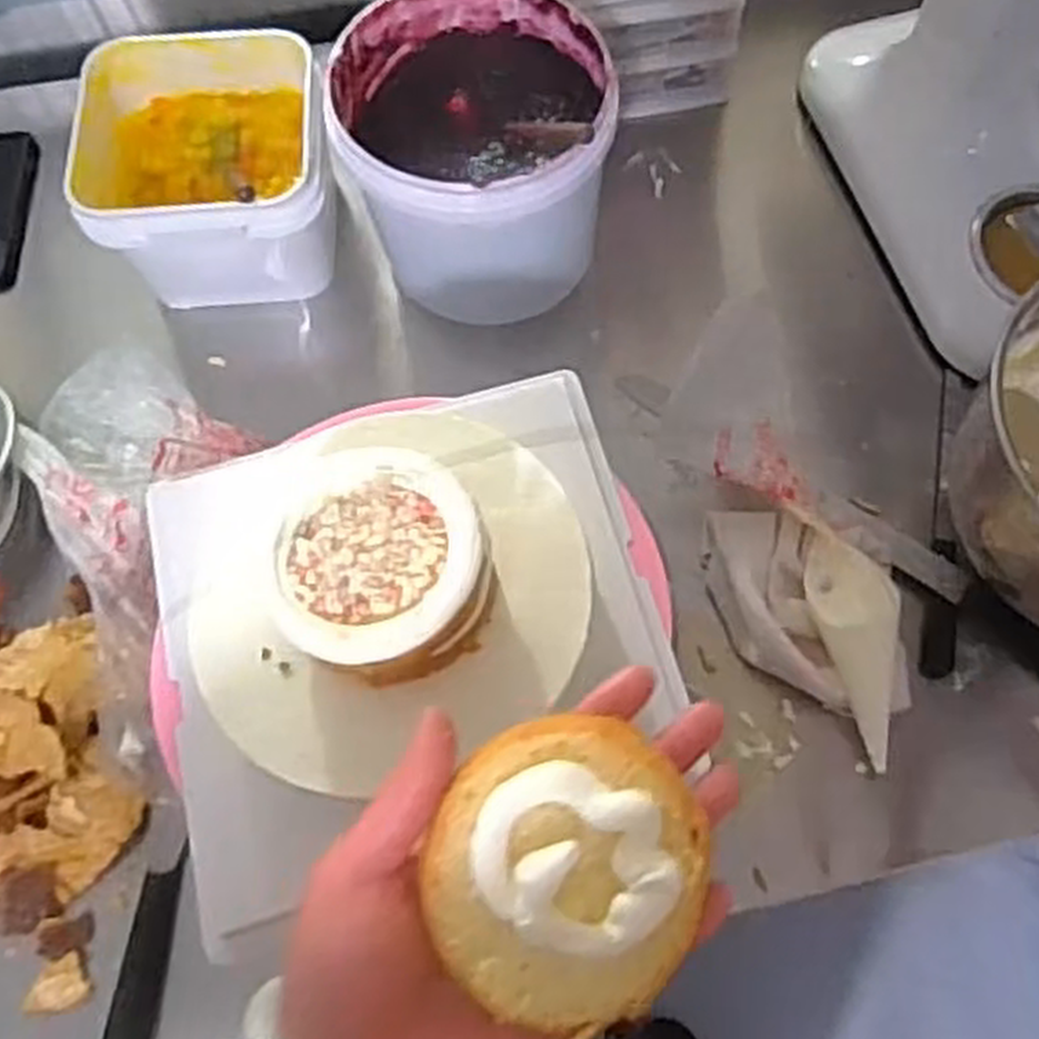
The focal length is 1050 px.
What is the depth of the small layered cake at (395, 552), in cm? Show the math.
Edges: (382, 447), (382, 684)
Actual size ≈ 11.3 cm
Size in the image = 684 − 447 = 237 px
Depth = focal length × actual size / size in the image = 1050 × 11.3 / 237 = 50.1 cm
